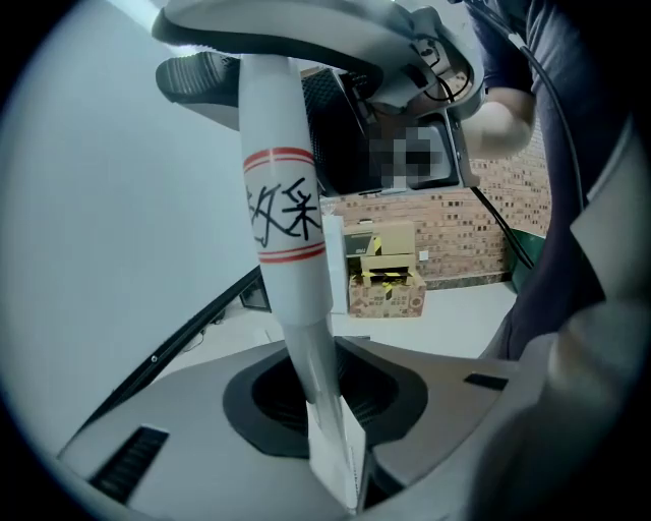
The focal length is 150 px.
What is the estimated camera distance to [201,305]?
14.3 cm

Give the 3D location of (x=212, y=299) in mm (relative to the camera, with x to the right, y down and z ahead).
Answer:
(-130, 55, 159)

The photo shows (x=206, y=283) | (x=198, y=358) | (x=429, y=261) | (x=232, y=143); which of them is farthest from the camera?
(x=429, y=261)

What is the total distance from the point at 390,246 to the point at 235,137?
3.616ft

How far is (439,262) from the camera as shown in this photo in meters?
1.305

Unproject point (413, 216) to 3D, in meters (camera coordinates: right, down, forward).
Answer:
(0.859, -0.349, 1.258)

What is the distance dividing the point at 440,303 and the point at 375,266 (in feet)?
2.659

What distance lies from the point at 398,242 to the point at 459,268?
0.923 m

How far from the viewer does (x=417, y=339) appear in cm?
90.3

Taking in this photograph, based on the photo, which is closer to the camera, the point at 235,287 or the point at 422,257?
the point at 235,287

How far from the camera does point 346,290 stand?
1237mm

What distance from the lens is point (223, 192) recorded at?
0.627ft

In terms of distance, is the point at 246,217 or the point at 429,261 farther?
the point at 429,261

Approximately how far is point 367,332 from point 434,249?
101.3 centimetres

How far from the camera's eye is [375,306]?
116.9 cm

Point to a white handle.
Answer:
[287, 214]

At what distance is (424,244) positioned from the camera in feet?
4.273

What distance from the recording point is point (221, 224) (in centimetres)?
18.6
